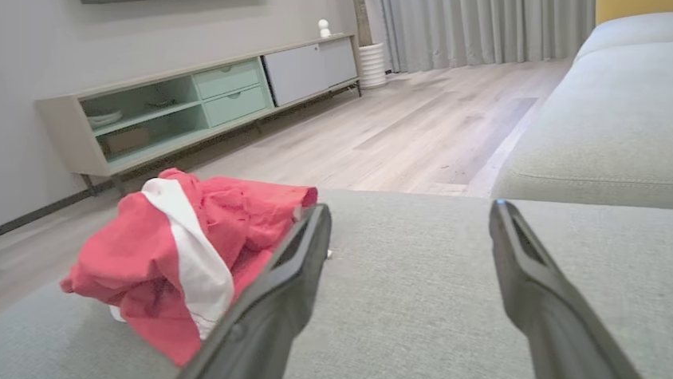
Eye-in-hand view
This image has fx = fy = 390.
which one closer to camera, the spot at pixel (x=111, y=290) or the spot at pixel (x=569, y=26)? The spot at pixel (x=111, y=290), it seems.
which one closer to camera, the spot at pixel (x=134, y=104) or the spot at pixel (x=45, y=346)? The spot at pixel (x=45, y=346), it seems.
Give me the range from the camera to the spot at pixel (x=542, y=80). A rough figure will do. It's about 2.5 meters away.
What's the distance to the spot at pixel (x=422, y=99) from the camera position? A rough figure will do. Approximately 2.6 meters.
